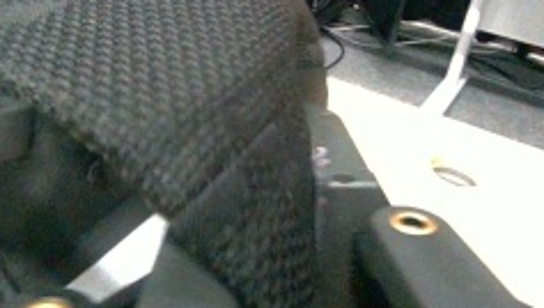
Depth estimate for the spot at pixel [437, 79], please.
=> Estimated at 193.6cm.
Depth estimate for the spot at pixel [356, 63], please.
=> Estimated at 198.4cm.
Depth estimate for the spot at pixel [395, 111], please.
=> Estimated at 56.5cm.
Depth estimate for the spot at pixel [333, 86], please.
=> Estimated at 59.9cm.
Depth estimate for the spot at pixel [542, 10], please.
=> Estimated at 159.2cm.
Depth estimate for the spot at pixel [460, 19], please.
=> Estimated at 212.5cm.
